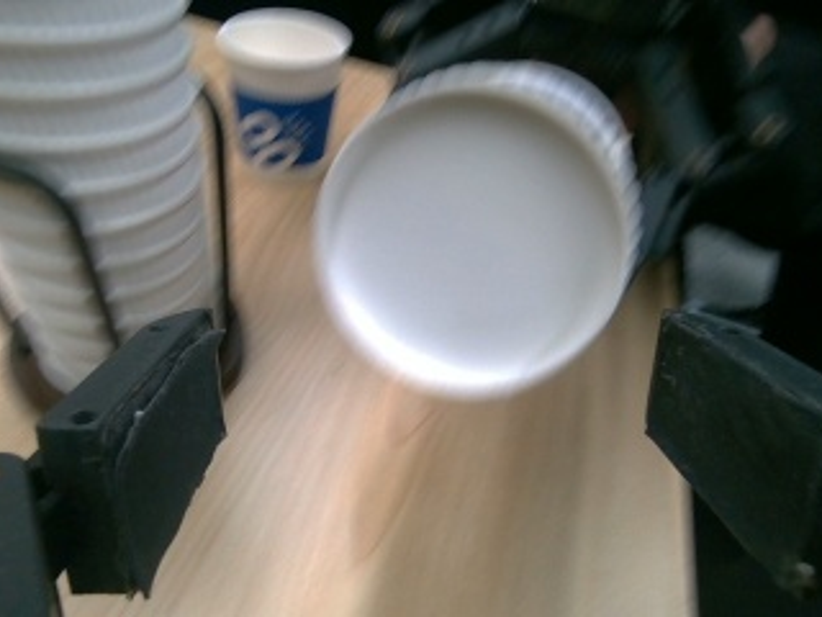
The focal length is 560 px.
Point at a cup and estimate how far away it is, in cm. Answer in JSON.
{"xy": [281, 44], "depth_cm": 37.6}
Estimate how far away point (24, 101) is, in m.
0.146
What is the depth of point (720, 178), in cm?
16.2
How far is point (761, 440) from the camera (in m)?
0.071
